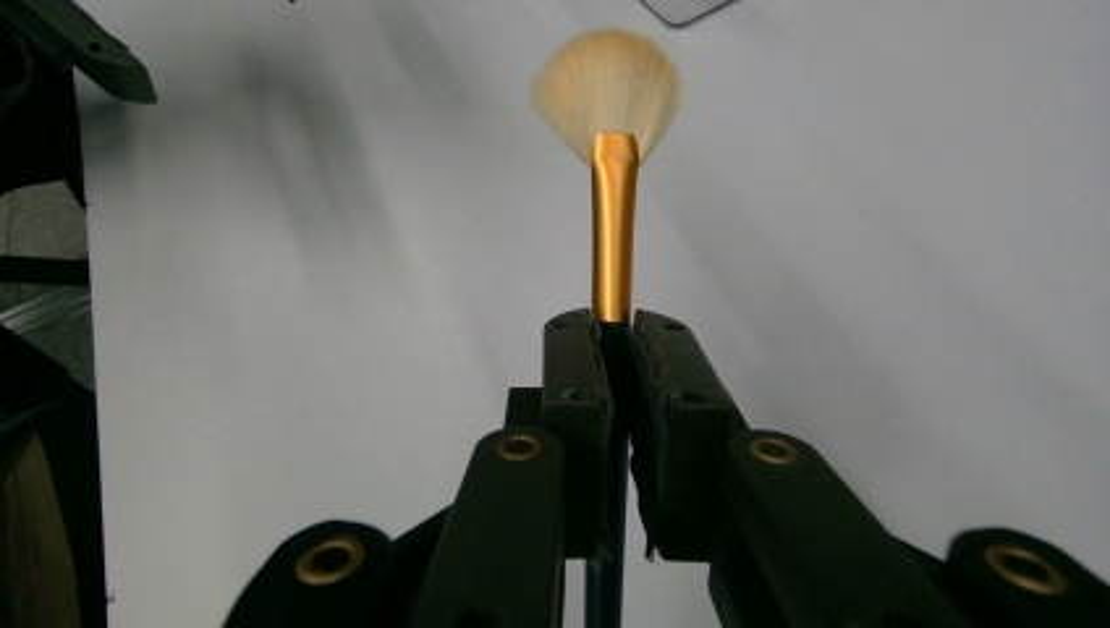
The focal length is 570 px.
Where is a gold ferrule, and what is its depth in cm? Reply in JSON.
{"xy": [613, 158], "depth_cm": 9.0}
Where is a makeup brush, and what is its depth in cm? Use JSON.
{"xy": [606, 82], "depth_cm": 9.1}
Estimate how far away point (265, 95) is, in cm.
30.7
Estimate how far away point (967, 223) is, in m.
0.196
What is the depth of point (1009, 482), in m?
0.158
